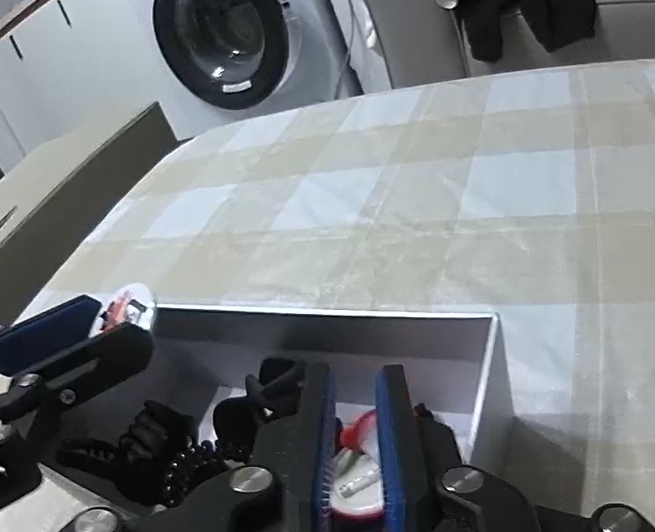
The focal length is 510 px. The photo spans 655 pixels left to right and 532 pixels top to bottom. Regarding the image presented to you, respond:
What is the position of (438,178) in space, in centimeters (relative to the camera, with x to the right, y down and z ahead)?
(7.9, -6.2, 35.5)

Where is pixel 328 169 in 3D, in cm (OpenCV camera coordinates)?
(0.0, -8.1, 42.4)

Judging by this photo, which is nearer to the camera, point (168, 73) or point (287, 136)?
point (287, 136)

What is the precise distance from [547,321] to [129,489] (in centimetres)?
20.1

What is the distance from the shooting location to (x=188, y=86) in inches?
57.93

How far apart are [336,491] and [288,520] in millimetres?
121

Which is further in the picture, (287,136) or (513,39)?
(513,39)

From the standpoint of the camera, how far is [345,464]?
0.19 m

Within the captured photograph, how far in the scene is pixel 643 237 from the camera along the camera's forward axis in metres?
0.24

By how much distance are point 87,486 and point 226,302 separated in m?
0.17

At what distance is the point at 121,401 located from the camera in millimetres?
236

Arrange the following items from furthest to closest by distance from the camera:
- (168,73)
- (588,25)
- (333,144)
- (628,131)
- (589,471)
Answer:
1. (168,73)
2. (588,25)
3. (333,144)
4. (628,131)
5. (589,471)

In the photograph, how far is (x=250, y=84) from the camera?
137.5 centimetres

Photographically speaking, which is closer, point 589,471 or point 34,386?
point 34,386

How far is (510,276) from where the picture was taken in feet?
0.85

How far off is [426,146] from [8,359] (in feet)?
1.09

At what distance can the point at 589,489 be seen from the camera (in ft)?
0.52

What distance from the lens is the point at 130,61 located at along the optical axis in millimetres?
1621

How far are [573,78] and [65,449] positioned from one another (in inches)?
18.51

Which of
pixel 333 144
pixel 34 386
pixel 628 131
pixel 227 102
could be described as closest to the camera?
pixel 34 386

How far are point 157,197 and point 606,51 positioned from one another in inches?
35.21

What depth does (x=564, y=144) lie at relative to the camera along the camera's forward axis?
1.087ft

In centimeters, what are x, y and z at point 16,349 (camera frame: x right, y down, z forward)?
(-12.9, 3.6, 18.2)
